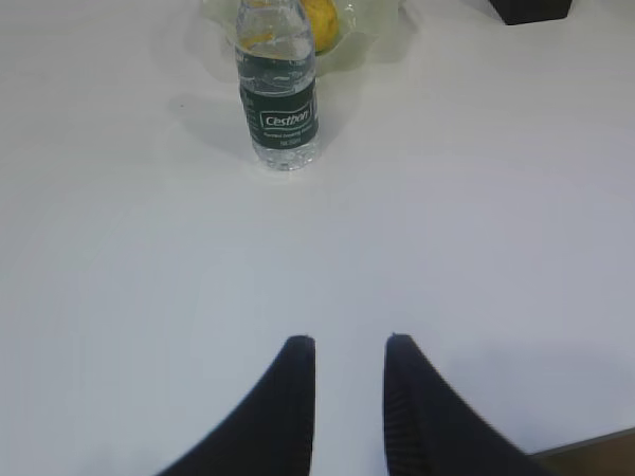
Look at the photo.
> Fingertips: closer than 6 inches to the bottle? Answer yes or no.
No.
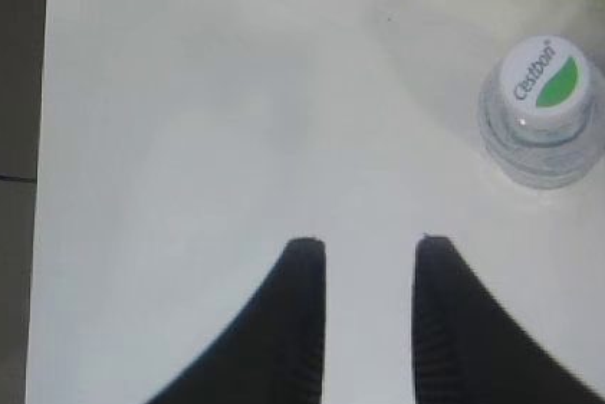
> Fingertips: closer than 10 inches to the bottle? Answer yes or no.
Yes.
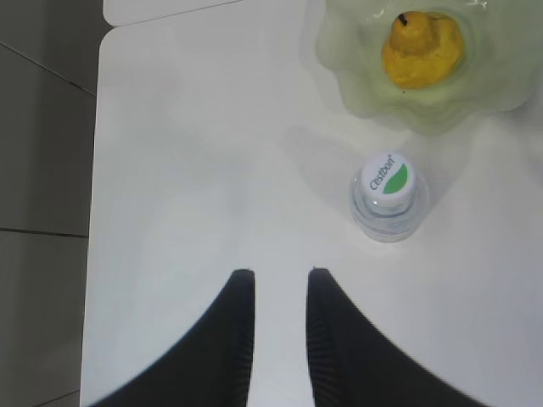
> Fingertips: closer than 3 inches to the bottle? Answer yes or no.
No.
